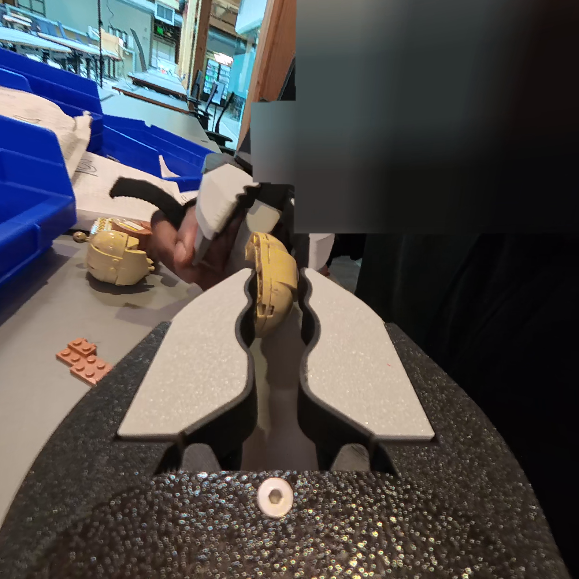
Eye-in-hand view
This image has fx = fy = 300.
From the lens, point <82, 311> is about 9 inches away.
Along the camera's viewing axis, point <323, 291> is 4 inches out.
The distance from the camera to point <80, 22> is 190 inches.
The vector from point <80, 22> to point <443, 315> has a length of 286 inches.
